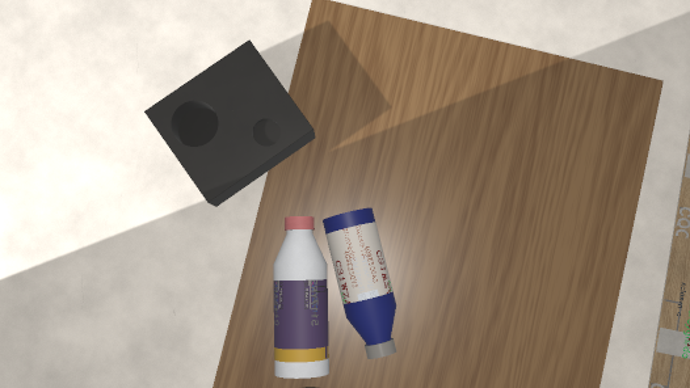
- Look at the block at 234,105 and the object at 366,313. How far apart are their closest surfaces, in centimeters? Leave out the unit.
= 7.8
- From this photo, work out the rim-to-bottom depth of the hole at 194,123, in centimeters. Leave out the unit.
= 2.8
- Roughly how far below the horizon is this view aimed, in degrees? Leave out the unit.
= 83
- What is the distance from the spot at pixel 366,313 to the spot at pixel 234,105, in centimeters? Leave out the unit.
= 24.4
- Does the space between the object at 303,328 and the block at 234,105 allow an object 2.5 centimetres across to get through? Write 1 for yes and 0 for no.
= 1
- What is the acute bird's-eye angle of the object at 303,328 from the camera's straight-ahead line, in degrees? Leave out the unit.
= 5
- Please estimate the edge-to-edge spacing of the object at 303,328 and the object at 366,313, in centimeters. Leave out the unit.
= 0.6
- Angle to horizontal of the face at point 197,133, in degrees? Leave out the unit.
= 0
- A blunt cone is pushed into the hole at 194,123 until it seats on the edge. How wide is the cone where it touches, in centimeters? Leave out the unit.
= 4.7
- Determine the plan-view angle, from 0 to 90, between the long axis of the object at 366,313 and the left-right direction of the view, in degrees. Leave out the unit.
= 76
